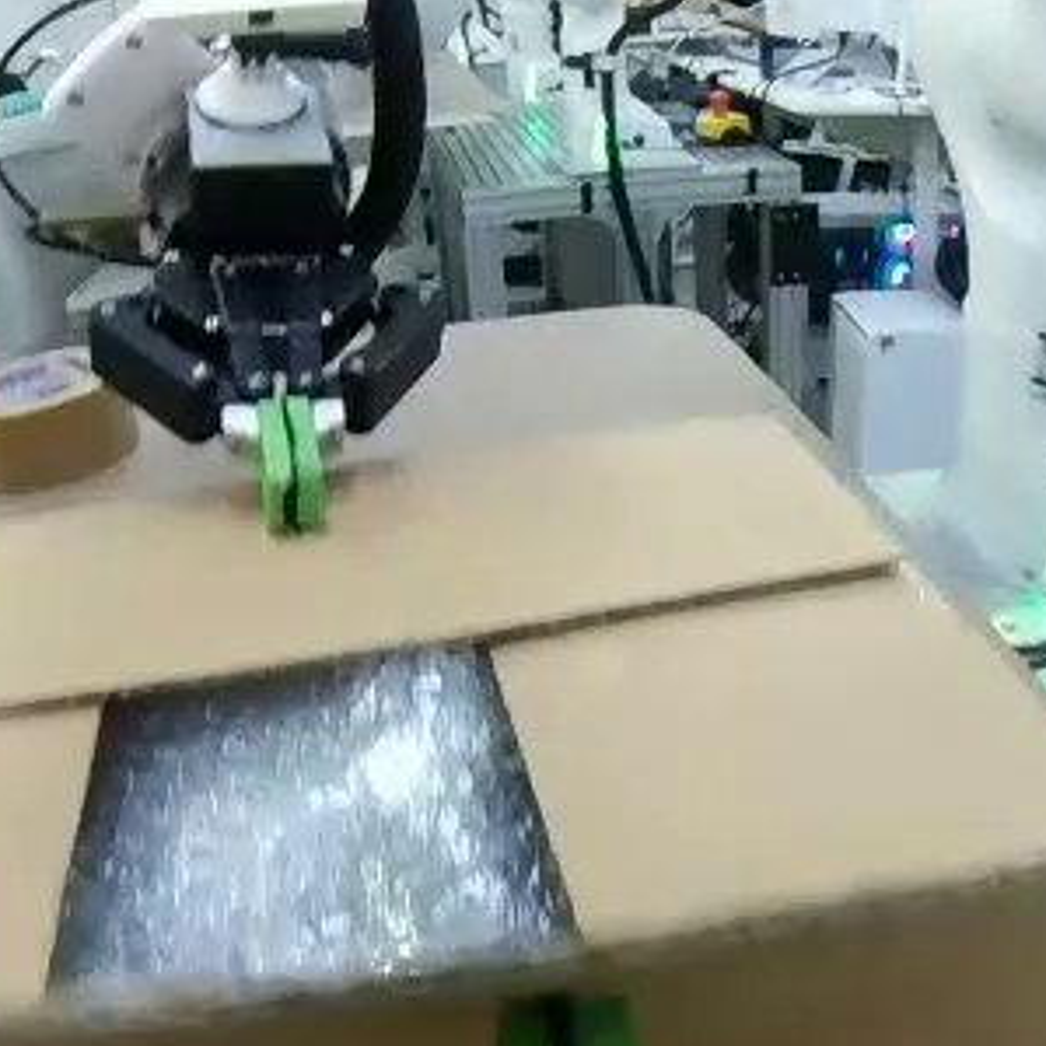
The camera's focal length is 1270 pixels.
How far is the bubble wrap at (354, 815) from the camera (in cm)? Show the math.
Actual span ≈ 10.2 cm
Edge pixels: (75, 857), (528, 790)
Apparent span = √((528 − 75)² + (857 − 790)²) = 458 px
Depth = focal length × actual span ÷ apparent span = 1270 × 10.2 ÷ 458 = 28.3 cm
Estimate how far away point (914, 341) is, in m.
1.900
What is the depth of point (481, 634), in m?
0.326
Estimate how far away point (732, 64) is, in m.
2.484
